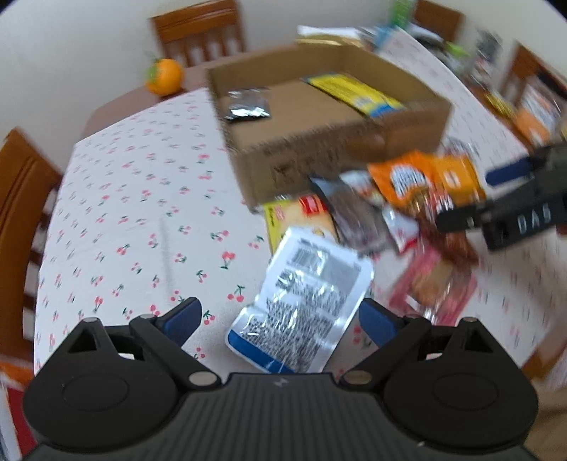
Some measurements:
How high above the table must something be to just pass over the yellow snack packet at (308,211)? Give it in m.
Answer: Measured up from the table, the highest point of the yellow snack packet at (308,211) is at 0.020 m.
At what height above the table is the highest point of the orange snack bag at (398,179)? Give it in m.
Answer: Measured up from the table, the highest point of the orange snack bag at (398,179) is at 0.030 m.
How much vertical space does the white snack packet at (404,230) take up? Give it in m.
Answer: As it sits, the white snack packet at (404,230) is 0.022 m tall.
